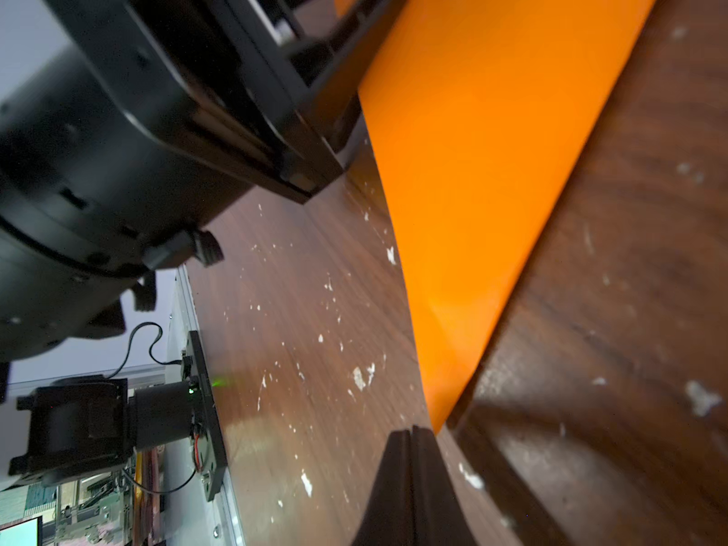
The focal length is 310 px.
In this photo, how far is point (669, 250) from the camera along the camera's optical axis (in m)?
0.057

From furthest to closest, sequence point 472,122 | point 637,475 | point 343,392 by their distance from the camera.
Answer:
point 343,392, point 472,122, point 637,475

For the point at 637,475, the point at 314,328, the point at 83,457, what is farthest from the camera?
the point at 83,457

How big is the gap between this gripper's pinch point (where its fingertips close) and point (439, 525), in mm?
37

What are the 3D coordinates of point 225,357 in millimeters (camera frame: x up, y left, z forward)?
(-78, 133, 318)

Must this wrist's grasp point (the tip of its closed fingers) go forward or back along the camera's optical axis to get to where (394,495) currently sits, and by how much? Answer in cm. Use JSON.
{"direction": "back", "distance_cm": 2.9}

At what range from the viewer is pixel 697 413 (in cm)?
5.3

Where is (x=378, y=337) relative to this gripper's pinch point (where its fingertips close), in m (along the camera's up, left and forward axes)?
(0.025, 0.004, 0.037)

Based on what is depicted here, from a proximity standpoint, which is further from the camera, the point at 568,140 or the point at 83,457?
the point at 83,457

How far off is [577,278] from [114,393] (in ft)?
1.436

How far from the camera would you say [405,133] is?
0.347 feet

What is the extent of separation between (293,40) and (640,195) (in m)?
0.100

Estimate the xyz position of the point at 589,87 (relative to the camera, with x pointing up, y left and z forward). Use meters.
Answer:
(0.040, -0.052, 0.066)

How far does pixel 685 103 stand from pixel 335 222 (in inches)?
5.12

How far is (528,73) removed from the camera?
2.94 inches

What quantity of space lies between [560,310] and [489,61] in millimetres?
66

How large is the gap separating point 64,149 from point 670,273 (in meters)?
0.154

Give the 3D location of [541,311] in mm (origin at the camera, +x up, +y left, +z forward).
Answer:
(-10, -48, 77)

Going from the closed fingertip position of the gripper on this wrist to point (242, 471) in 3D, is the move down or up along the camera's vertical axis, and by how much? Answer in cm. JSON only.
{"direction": "down", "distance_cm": 10.8}

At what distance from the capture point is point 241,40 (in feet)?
0.300

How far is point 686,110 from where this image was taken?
0.055 metres

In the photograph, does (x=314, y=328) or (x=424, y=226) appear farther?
(x=314, y=328)

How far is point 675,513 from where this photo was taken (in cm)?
5.5

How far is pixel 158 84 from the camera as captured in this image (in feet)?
0.219

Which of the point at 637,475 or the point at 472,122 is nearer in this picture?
the point at 637,475

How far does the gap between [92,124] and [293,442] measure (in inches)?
6.82

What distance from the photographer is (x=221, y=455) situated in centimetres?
31.3
